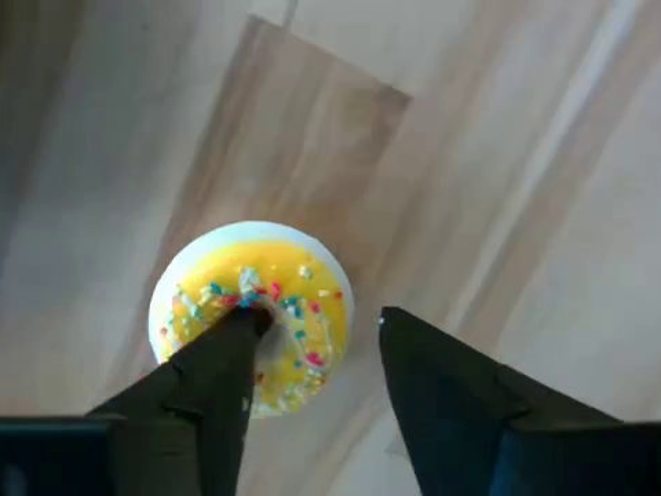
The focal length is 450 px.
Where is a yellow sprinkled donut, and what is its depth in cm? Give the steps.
Location: (252, 263)
Edges: (172, 263), (339, 360)
Size in the image = sqrt((339 - 172)**2 + (360 - 263)**2) = 193 px
True size ~ 4.4 cm
Depth = focal length * true size / size in the image = 450 * 4.4 / 193 = 10.3 cm
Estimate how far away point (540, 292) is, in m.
0.137
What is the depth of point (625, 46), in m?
0.118
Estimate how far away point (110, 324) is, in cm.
11.7
